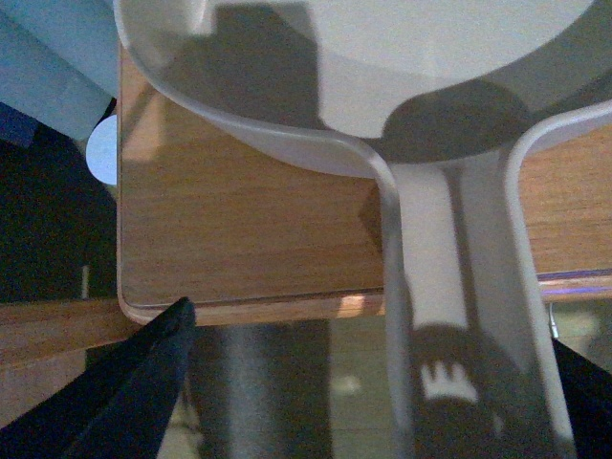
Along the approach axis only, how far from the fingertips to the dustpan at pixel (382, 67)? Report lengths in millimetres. About 104 mm.
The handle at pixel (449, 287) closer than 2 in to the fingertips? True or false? True.
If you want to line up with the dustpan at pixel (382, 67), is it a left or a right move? Right.
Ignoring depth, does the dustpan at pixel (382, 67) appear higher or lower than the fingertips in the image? Higher.
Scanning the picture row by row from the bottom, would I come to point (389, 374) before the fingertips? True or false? True.
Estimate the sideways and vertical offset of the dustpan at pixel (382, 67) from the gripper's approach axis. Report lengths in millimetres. 25 mm to the right / 50 mm up.
